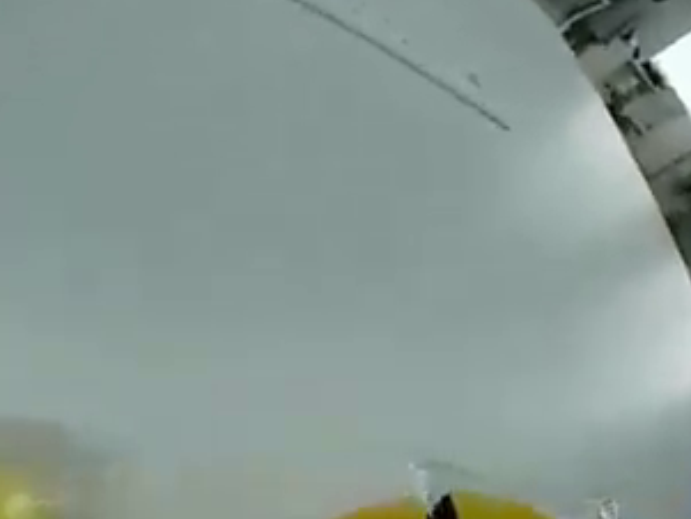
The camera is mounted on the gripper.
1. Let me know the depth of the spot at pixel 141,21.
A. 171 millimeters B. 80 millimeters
A. 171 millimeters
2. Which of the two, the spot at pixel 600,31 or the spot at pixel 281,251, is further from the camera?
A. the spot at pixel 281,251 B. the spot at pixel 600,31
B. the spot at pixel 600,31
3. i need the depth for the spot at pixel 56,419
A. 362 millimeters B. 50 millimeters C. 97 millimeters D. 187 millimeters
C. 97 millimeters
